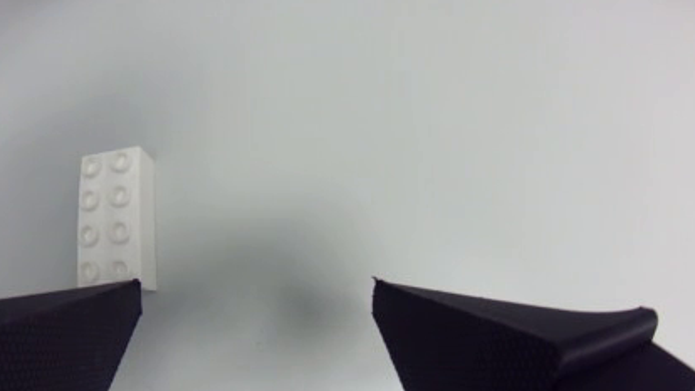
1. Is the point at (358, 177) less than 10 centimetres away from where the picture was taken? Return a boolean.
False
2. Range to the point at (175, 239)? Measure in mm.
Its depth is about 158 millimetres.
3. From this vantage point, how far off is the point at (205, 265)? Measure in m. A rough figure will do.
Estimated at 0.16 metres.
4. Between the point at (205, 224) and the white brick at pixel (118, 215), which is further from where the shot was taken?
The point at (205, 224) is deeper.
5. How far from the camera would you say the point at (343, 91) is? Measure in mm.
The point at (343, 91) sits about 189 millimetres away.
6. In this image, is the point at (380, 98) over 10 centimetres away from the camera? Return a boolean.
True
